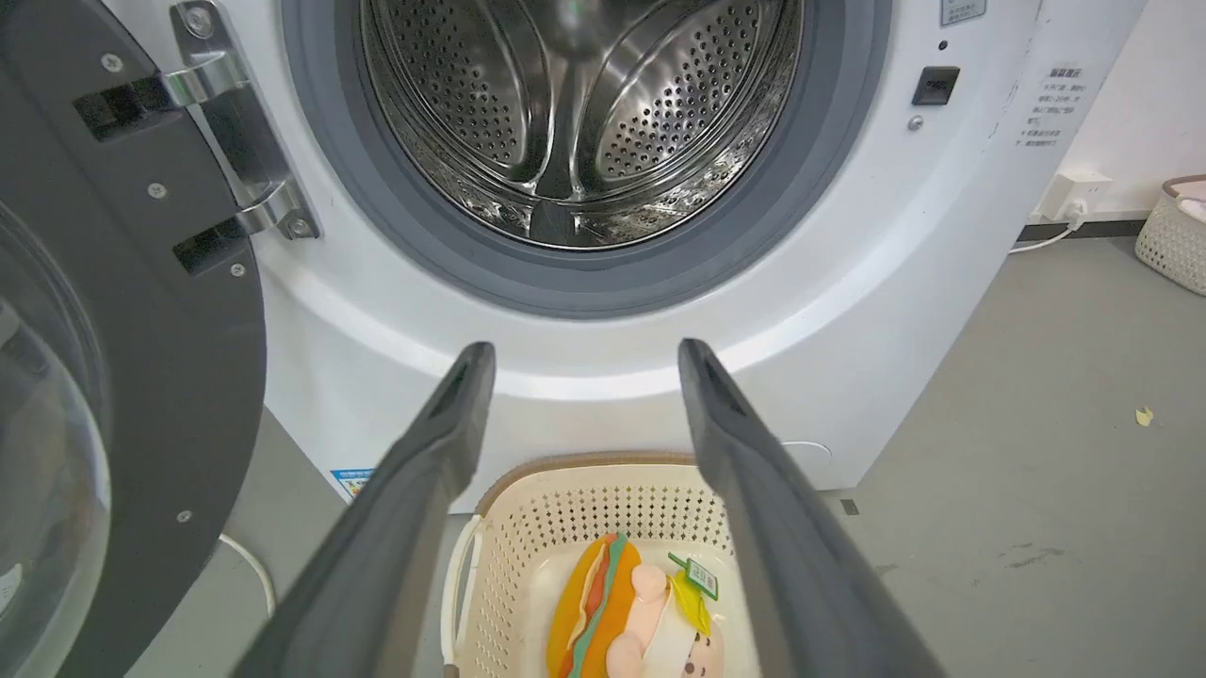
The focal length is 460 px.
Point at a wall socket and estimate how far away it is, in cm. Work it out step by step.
Location: (1074, 186)
Edges: (1060, 221), (1087, 172)
Span in the image = sqrt((1087 - 1060)**2 + (221 - 172)**2) = 56 px
Actual span ~ 10.1 cm
Distance from the camera = focal length * actual span / span in the image = 460 * 10.1 / 56 = 83.0 cm
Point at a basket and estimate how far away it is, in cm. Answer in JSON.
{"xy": [567, 500], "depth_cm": 49.7}
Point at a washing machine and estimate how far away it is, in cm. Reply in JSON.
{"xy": [336, 186], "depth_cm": 29.8}
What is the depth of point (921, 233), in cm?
31.4
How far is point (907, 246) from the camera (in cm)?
32.2
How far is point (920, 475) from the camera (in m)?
0.59
